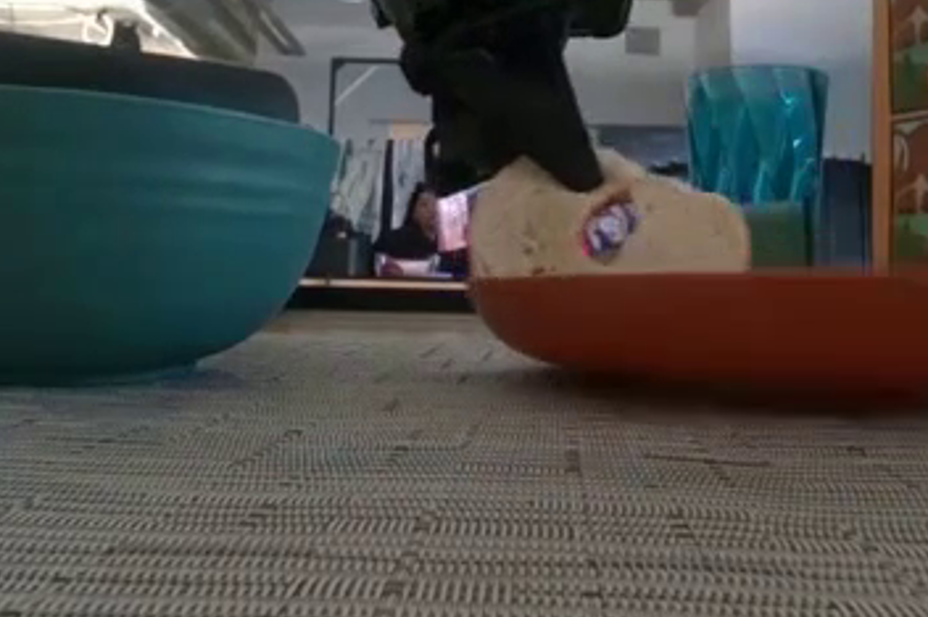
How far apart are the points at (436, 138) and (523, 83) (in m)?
0.091
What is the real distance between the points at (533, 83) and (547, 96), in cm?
0.8
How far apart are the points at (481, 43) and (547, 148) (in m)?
0.049
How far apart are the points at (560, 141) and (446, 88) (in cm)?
7.4
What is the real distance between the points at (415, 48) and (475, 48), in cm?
4.4
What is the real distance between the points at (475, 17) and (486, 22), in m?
0.005
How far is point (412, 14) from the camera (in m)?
0.352
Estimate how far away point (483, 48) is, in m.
0.336
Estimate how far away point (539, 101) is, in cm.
33.1
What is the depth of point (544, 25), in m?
0.341
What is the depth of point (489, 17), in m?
0.325
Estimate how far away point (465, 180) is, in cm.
43.8
